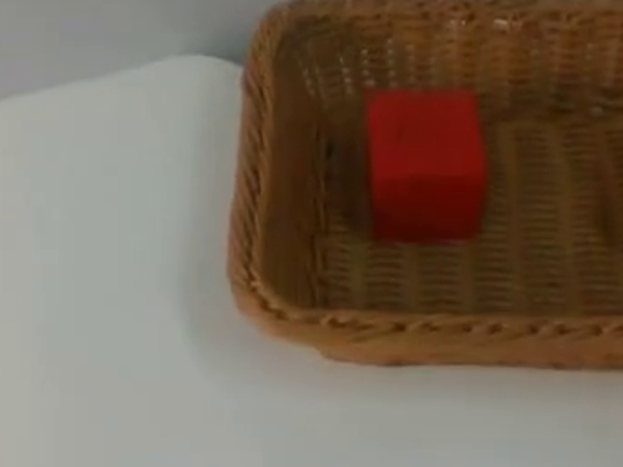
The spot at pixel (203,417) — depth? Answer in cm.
47.0 centimetres
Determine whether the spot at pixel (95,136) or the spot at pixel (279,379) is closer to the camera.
The spot at pixel (279,379)
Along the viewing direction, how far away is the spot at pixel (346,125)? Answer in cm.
55.3 centimetres
